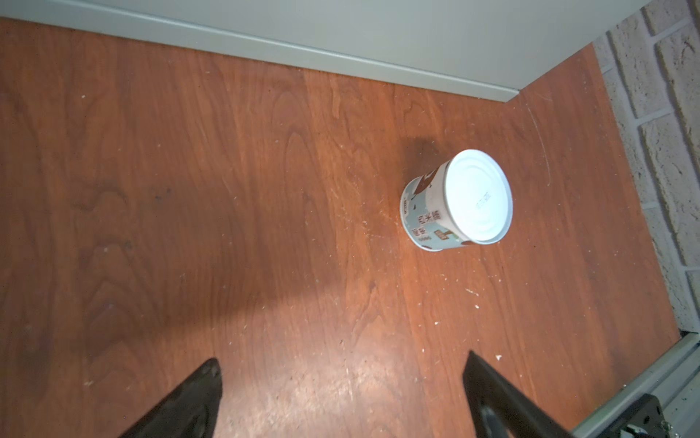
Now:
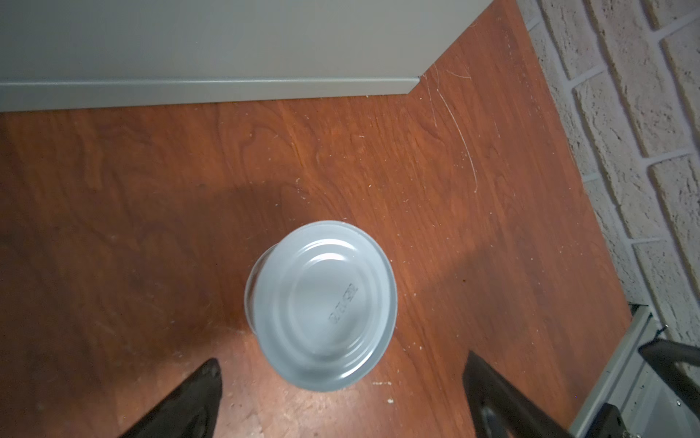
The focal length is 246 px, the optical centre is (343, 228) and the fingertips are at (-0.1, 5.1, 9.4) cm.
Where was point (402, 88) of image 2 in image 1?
[504, 96]
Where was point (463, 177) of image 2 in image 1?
[540, 172]
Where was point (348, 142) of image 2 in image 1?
[464, 126]
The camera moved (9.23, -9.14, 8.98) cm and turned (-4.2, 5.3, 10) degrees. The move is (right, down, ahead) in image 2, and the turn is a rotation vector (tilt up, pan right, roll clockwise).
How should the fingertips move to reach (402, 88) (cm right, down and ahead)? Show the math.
In image 1: (504, 96)
Lens distortion: small
Without the rotation = (504, 96) rotated by (4.2, -5.3, -10) degrees = (454, 55)
Parallax in x = 454 - 402 = 52 px
Pixels from centre = 454 - 343 = 111 px
Depth = (focal length * move right - pixels from centre * move ahead) / parallax = (246 * 9.23 - 111 * 8.98) / 52 = (2270.58 - 996.78) / 52 = 1273.8 / 52 = 24.5 cm
Right of the camera: about 5.8 cm
Down from the camera: about -13.1 cm
Offset = (right, down, depth) - fingertips = (5.8, -13.1, 24.5) - (-0.1, 5.1, 9.4) = (5.9, -18.2, 15.1) cm
Would the fingertips close on that exact spot? no
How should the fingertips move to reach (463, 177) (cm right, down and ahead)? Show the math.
In image 1: (540, 172)
Lens distortion: small
Without the rotation = (540, 172) rotated by (4.2, -5.3, -10) degrees = (496, 127)
Parallax in y = 127 - 177 = -50 px
Pixels from centre = 127 - 228 = -101 px
Depth = (focal length * move down - pixels from centre * move ahead) / parallax = (246 * (-9.14) - (-101) * 8.98) / (-50) = (-2248.44 - (-906.98)) / (-50) = -1341.46 / (-50) = 26.8 cm
Right of the camera: about 13.1 cm
Down from the camera: about -5.1 cm
Offset = (right, down, depth) - fingertips = (13.1, -5.1, 26.8) - (-0.1, 5.1, 9.4) = (13.2, -10.2, 17.4) cm
Would the fingertips close on that exact spot? no
